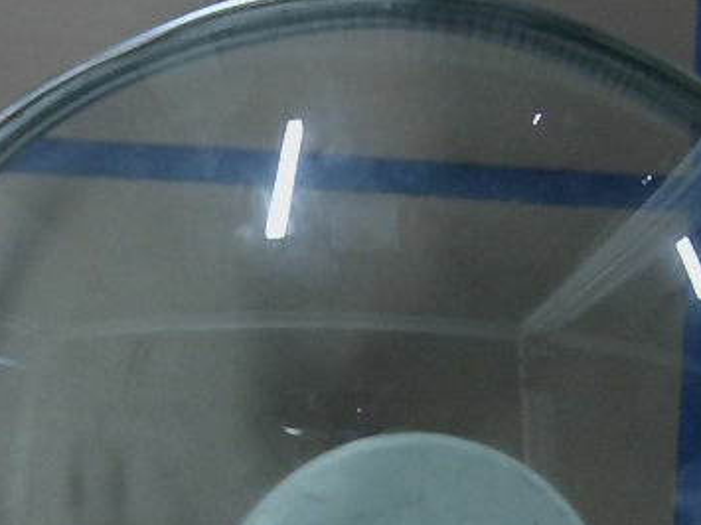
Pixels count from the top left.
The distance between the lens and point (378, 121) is 26.0 cm.
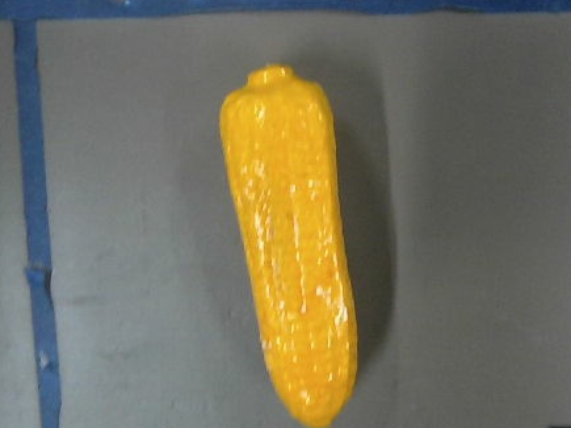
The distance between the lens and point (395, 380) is 25.8 cm.
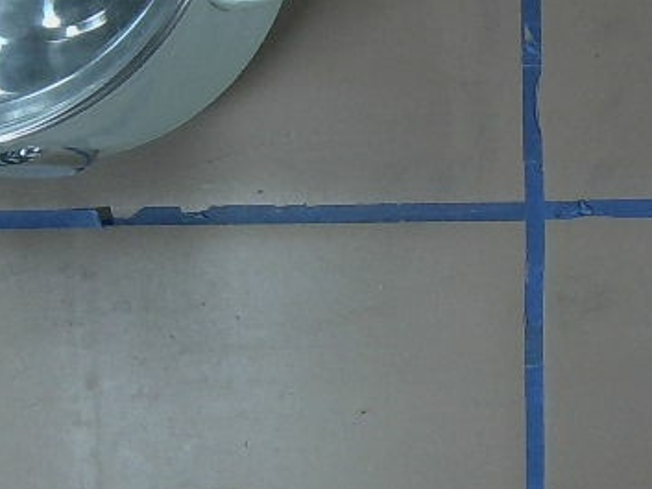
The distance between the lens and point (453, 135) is 44.6 cm.
